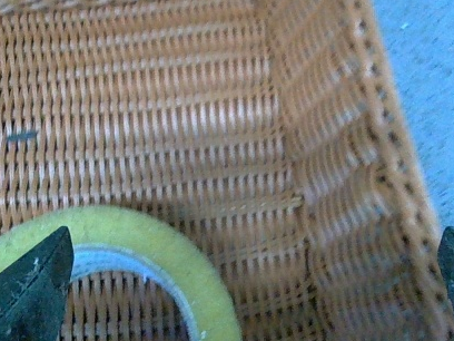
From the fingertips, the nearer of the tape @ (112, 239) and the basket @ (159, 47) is the tape.
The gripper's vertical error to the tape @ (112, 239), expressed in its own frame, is 4.2 cm down.
